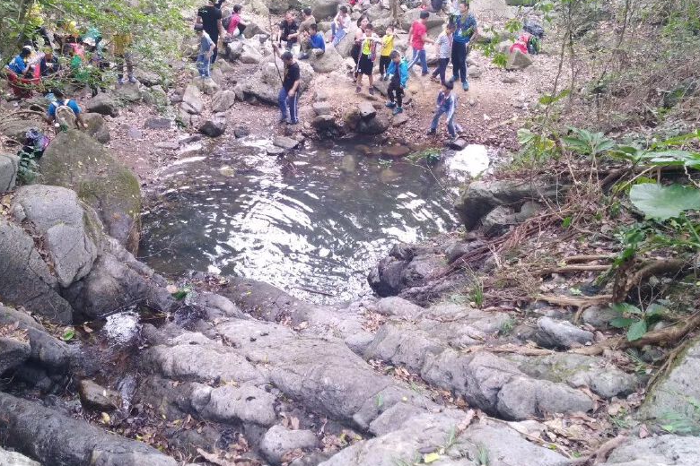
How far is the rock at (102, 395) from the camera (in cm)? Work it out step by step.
Opposite edges: (78, 385), (121, 405)
Real span ~ 41.7 cm
Apparent span = sqrt((121 - 78)**2 + (405 - 385)**2) = 47 px
Focal length ~ 540 px
Depth = focal length * real span / apparent span = 540 * 41.7 / 47 = 479.1 cm
